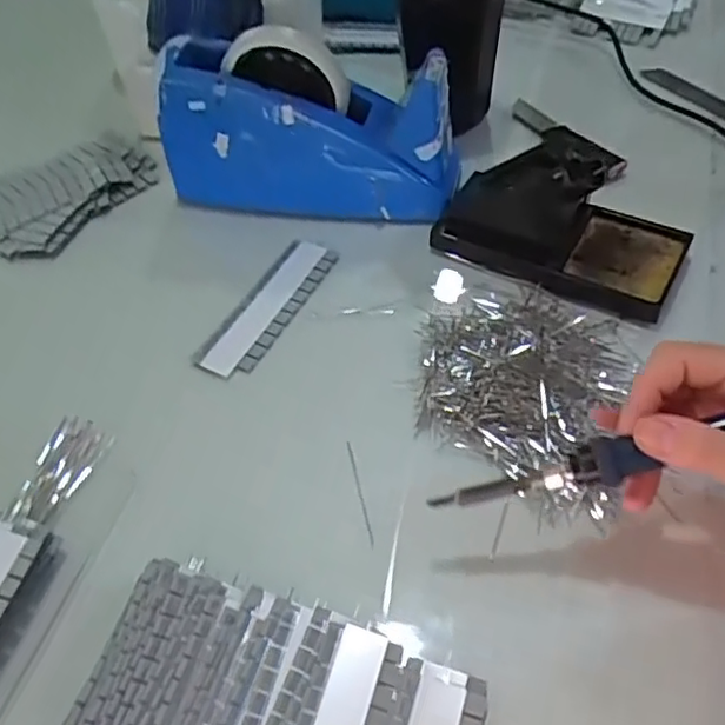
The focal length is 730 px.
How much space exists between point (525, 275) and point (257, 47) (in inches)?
9.17

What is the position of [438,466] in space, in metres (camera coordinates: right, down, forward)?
(0.043, 0.059, 0.414)

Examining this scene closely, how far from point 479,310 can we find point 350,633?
8.58 inches

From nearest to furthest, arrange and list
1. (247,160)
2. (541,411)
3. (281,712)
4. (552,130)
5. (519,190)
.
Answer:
(281,712), (541,411), (519,190), (247,160), (552,130)

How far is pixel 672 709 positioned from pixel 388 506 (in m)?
0.164

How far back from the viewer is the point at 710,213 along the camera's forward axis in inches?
20.41

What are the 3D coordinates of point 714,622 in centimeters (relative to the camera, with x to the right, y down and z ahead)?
(16.8, 12.4, 35.0)

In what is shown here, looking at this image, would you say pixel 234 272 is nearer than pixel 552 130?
Yes

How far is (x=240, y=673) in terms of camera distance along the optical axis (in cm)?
34.3

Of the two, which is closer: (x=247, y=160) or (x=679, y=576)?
(x=679, y=576)

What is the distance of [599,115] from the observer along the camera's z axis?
1.885 feet

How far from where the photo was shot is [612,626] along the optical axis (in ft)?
1.159

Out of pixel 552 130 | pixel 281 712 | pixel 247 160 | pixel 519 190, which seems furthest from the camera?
pixel 552 130

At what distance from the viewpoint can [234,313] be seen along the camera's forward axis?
491 millimetres

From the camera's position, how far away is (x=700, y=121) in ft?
1.920

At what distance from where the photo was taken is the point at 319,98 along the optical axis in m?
0.498

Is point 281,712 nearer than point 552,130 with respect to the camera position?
Yes

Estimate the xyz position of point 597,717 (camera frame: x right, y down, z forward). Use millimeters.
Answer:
(106, 160, 332)

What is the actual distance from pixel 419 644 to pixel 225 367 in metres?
0.209

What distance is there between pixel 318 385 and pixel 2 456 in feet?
0.644

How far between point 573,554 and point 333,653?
132mm

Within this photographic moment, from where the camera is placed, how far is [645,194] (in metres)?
0.518

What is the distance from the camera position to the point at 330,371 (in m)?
0.460
